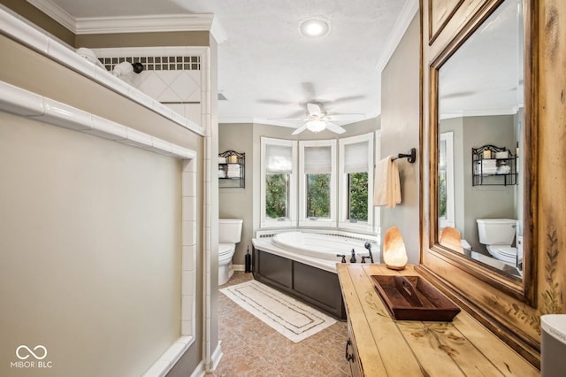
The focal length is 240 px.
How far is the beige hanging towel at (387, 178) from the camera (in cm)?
172.2
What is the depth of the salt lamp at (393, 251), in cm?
130.4
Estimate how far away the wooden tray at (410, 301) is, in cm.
101.1
